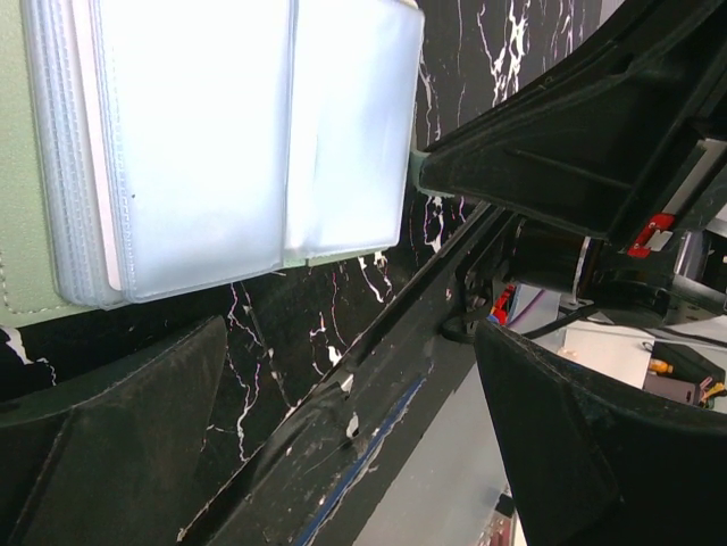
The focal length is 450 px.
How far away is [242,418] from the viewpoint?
0.573 feet

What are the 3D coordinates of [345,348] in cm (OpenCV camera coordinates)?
(-0.5, 3.6, 22.4)

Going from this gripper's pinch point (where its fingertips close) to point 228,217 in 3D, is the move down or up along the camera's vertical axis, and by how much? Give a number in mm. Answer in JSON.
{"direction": "up", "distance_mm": 35}

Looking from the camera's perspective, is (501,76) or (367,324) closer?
(367,324)

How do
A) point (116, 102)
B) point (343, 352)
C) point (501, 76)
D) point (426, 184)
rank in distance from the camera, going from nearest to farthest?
point (116, 102) < point (426, 184) < point (343, 352) < point (501, 76)

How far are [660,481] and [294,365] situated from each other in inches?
5.91

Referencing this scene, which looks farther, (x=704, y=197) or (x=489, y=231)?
(x=489, y=231)

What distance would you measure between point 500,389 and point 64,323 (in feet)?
0.39

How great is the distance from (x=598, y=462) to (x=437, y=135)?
0.671 feet

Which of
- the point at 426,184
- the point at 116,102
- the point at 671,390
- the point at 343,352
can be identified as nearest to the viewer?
the point at 116,102

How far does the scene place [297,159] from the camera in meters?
0.15

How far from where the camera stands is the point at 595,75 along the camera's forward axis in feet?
0.50

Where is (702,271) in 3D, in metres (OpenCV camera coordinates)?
(0.232, -0.004, 0.293)

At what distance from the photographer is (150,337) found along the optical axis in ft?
0.44

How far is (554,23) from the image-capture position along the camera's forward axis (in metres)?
0.36

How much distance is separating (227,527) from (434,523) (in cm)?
29.4

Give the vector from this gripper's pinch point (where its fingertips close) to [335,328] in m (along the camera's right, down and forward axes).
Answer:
(-0.007, 0.006, 0.063)

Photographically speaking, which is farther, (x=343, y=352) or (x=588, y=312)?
(x=588, y=312)

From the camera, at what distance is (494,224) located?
1.145 feet

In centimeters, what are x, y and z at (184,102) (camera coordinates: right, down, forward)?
(-4.3, -4.4, 11.1)

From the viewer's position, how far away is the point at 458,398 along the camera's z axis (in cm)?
38.5

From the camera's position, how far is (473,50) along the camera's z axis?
10.15 inches

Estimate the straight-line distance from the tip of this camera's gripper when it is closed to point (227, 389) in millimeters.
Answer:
53

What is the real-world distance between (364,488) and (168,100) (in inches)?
9.73

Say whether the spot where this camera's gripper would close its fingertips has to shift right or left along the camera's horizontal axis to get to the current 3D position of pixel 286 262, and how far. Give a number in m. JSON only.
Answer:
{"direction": "left", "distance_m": 0.022}

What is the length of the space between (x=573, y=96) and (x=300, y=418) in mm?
175

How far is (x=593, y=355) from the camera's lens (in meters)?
2.71
